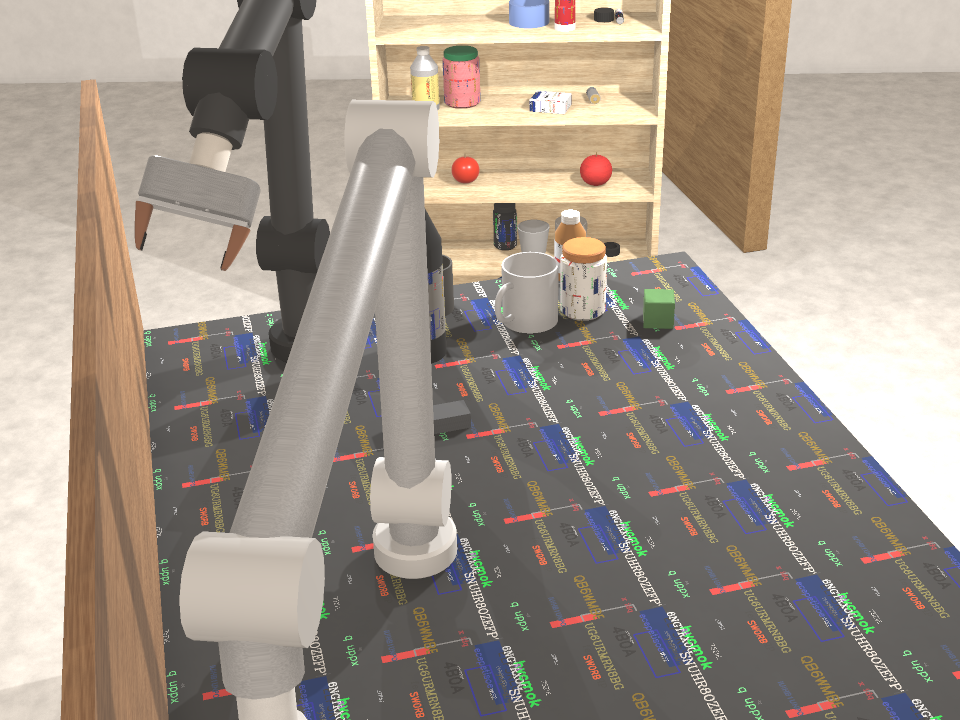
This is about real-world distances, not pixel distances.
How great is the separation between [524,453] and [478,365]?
0.234 metres

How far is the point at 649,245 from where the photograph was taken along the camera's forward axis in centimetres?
313.7

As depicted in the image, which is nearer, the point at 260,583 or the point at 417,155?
the point at 260,583

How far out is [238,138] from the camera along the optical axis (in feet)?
4.762

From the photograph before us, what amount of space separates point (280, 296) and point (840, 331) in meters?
1.856

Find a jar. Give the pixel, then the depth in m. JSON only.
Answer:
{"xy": [583, 279], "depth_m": 1.922}

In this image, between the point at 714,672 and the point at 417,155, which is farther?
the point at 714,672

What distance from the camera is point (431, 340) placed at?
6.066ft

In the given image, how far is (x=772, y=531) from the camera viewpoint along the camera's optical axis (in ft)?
4.971

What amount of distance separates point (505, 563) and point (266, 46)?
685mm

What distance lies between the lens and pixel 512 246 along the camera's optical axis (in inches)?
126.59

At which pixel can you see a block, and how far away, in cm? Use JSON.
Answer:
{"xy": [658, 308], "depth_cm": 191.9}

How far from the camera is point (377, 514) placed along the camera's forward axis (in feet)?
4.683

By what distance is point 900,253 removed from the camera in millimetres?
3615

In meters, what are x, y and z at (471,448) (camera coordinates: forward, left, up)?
(1.679, 0.011, -0.118)

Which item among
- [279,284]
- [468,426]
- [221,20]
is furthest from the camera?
[221,20]

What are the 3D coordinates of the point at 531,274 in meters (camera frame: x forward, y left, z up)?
(1.978, -0.081, 0.135)

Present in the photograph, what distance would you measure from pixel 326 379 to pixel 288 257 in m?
0.836

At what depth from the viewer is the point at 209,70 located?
4.721 ft
